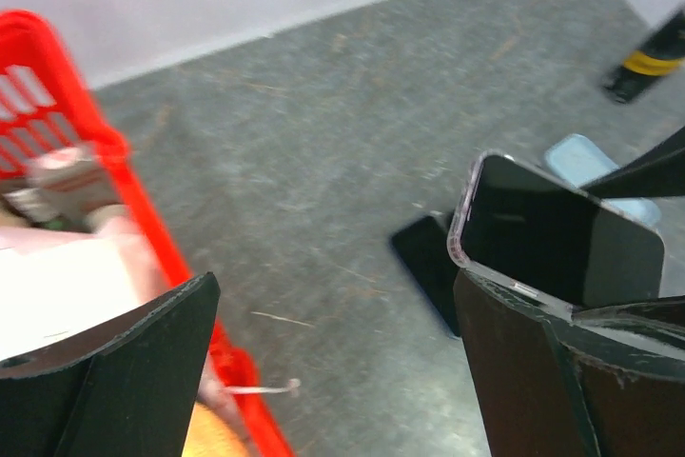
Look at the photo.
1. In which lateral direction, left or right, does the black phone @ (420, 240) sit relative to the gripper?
right
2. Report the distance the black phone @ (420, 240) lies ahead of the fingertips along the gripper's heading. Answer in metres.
0.233 m
